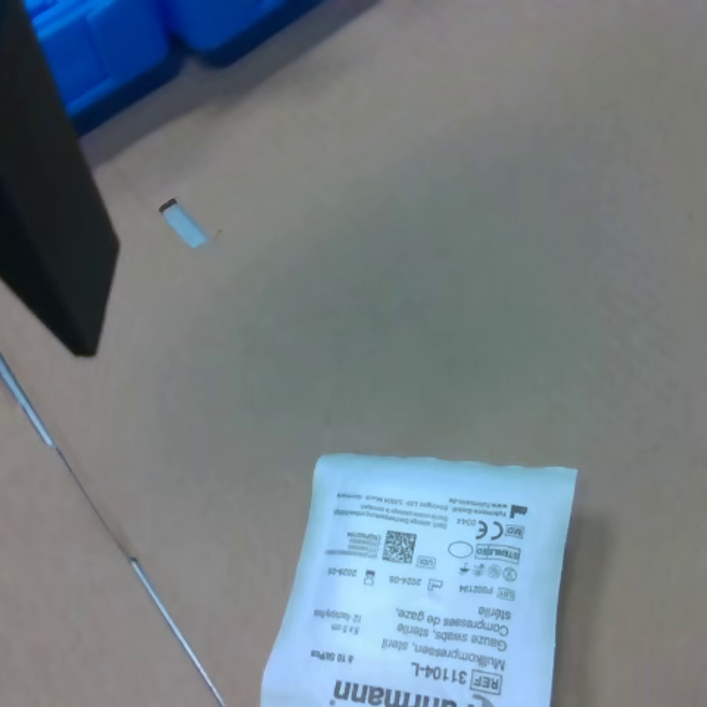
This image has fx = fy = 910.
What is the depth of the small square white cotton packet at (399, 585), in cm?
23.5
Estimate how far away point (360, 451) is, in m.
0.286
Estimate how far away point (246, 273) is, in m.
0.328
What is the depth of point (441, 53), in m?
0.376
